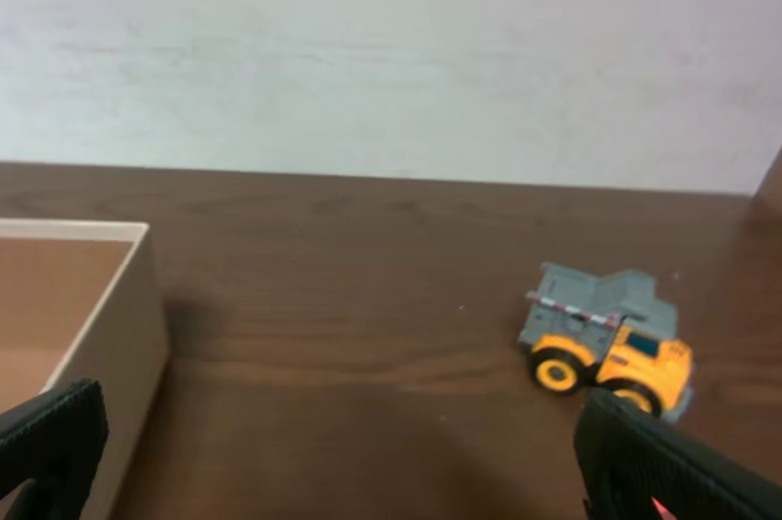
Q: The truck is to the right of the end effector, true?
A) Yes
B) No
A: A) Yes
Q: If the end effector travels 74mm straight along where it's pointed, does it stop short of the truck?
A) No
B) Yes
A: B) Yes
